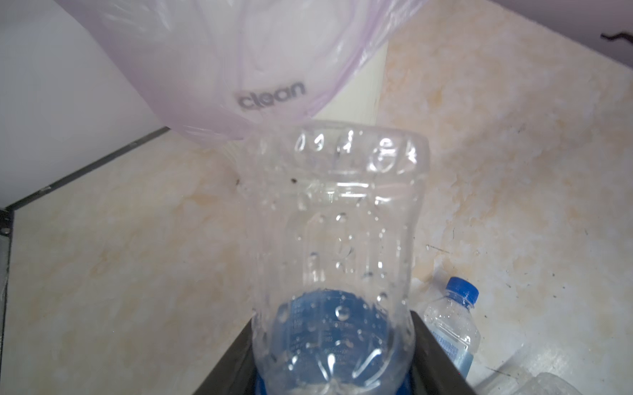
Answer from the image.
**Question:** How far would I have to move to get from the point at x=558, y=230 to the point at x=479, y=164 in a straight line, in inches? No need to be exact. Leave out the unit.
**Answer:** 5

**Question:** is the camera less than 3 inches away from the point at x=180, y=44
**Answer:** No.

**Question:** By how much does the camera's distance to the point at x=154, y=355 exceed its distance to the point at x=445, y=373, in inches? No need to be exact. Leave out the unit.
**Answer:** 10

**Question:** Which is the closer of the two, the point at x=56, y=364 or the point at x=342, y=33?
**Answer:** point at x=342, y=33

